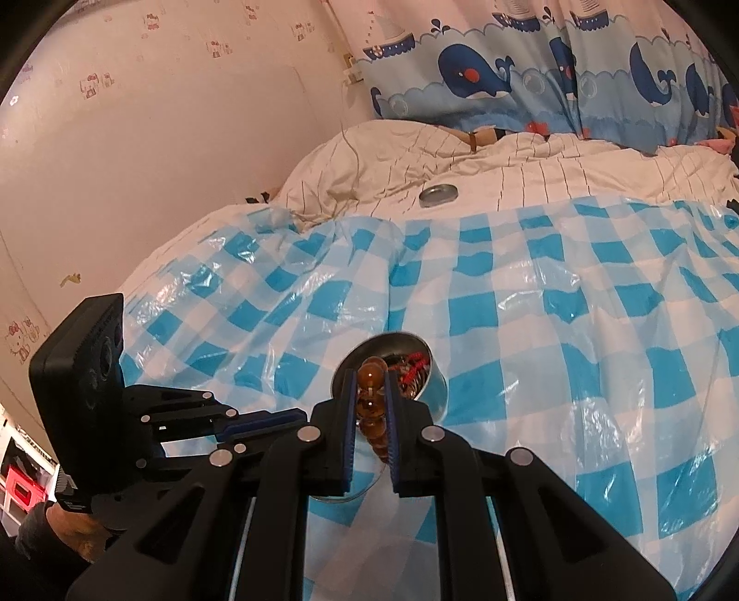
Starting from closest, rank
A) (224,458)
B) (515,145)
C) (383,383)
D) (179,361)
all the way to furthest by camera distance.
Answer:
(224,458) → (383,383) → (179,361) → (515,145)

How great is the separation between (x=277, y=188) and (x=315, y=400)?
35.14 inches

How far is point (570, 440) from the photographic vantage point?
0.503 feet

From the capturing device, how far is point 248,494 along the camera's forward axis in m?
0.06

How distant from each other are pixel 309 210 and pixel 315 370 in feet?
1.89

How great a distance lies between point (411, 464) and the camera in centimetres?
7.0

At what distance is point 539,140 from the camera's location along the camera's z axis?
671 mm

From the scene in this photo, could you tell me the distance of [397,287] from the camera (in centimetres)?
41.4

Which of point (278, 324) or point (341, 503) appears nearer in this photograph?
point (341, 503)

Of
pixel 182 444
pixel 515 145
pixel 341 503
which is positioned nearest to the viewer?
pixel 341 503

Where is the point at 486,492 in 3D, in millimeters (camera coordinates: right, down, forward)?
(33, 52, 64)

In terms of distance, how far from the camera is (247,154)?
2.847 ft

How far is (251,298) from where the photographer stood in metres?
0.49

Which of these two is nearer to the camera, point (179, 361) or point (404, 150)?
point (179, 361)

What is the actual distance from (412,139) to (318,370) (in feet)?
3.05

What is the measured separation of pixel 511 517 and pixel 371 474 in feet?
0.61

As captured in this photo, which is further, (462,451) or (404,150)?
(404,150)

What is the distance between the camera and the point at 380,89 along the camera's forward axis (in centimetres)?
83.8

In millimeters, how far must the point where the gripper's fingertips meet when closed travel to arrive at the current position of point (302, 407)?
194

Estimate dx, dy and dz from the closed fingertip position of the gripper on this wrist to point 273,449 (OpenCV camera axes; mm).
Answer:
(-28, 2, -61)

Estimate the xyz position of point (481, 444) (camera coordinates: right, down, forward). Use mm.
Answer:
(89, 108, 199)

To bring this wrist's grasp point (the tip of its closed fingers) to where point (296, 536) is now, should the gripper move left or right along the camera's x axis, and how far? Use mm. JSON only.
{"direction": "left", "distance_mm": 17}

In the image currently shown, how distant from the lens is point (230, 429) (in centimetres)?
14.6

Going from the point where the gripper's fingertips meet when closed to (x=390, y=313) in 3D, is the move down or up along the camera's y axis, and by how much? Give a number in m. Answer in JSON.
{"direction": "up", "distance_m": 0.032}

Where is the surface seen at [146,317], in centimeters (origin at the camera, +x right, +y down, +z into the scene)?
(-39.3, 1.4, 38.4)

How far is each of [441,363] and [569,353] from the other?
0.429 feet

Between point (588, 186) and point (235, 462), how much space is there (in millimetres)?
734
